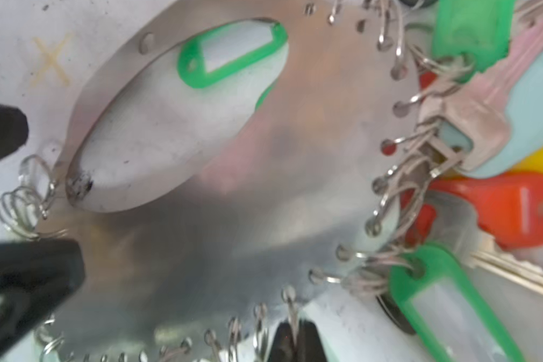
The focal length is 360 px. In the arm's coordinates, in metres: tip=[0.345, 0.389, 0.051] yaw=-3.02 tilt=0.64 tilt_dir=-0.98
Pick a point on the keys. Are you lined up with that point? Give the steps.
Keys: pixel (469, 116)
Going straight down, the gripper lands at: (326, 294)
Offset right in the picture ≈ 0.050 m
Offset up in the picture ≈ 0.058 m
Picture right, in the arm's axes = (cos(yaw), sin(yaw)) = (cos(-3.02), sin(-3.02)) = (-0.993, -0.121)
Picture up, in the arm's axes = (-sin(yaw), cos(yaw)) = (0.121, -0.993)
Move = offset right × picture right + offset up × picture up = 0.050 × (-0.993, -0.121) + 0.058 × (0.121, -0.993) = (-0.043, -0.064) m
Target = tip + move = (0.345, 0.389) + (-0.043, -0.064) = (0.302, 0.325) m
Distance to move = √((-0.043)² + (-0.064)²) = 0.077 m
Lined up (within 0.02 m)? 0.077 ≥ 0.02, so no
